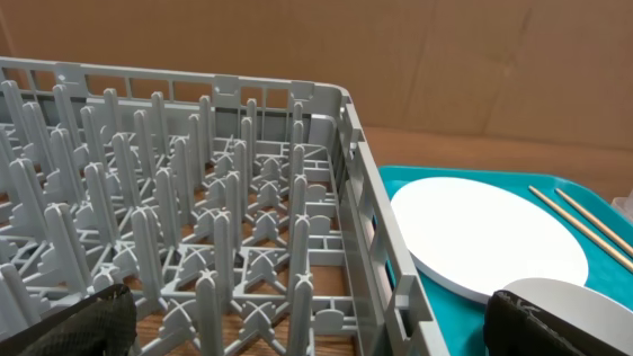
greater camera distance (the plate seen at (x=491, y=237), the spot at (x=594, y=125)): the spot at (x=594, y=125)
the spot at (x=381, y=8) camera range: 52.4 cm
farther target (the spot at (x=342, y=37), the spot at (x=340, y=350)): the spot at (x=342, y=37)
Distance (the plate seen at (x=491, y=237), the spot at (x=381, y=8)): 34.8 cm
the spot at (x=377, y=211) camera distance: 25.0 cm
